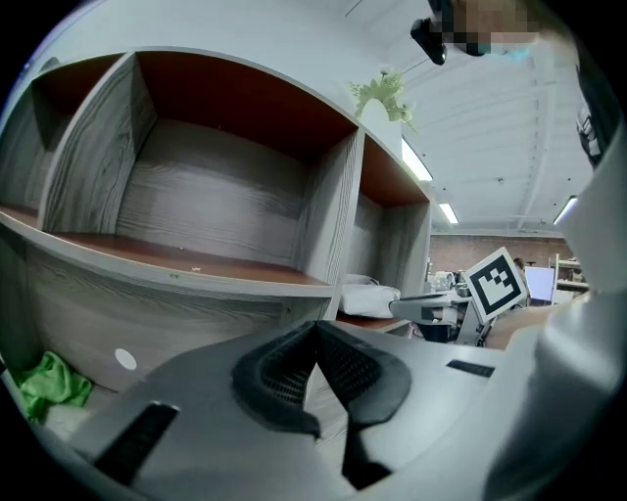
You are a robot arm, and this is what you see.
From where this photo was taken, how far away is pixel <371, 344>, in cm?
approximately 7.0 centimeters
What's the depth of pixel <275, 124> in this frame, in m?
approximately 0.169 meters
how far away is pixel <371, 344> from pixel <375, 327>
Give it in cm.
approximately 16.6 centimeters
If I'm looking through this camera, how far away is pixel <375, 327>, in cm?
approximately 20.7 centimeters
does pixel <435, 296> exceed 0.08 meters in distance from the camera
yes
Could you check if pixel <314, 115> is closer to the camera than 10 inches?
yes
